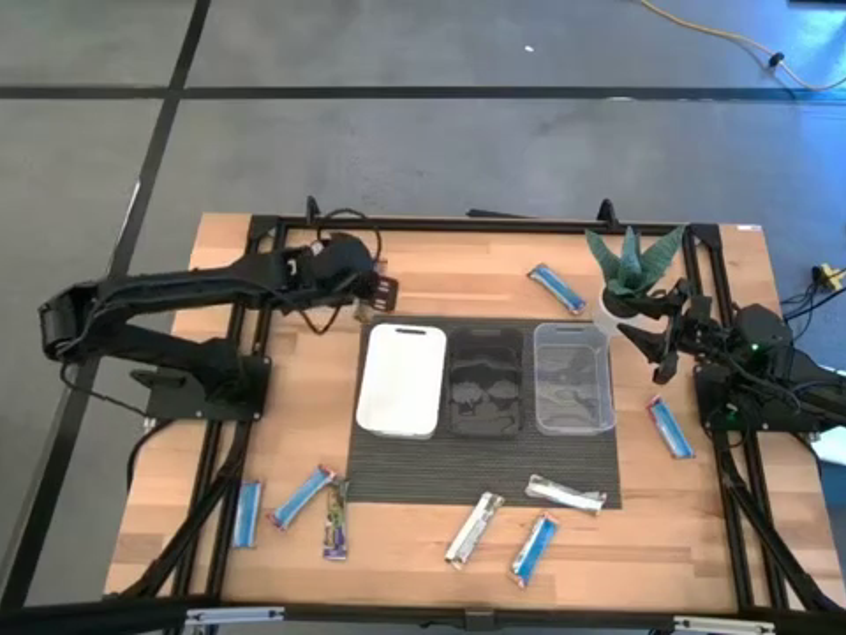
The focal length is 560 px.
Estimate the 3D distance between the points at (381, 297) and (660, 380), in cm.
45.2
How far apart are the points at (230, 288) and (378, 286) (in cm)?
22.9
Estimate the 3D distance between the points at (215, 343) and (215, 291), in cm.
21.8
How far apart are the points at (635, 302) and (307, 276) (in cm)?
51.7
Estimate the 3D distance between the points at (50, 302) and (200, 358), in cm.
22.3
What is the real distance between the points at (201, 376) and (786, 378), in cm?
91.0
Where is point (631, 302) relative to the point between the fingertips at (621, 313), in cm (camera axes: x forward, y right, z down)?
0.8, 2.0, -1.7
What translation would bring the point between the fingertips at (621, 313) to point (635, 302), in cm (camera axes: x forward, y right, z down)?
0.6, 2.5, -1.7
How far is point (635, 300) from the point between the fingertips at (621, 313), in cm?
3.2
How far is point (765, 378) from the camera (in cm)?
84.2
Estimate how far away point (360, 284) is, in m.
0.913
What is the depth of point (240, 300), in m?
0.752
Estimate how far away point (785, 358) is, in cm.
85.9
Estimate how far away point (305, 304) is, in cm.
81.8
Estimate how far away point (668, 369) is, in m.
0.835
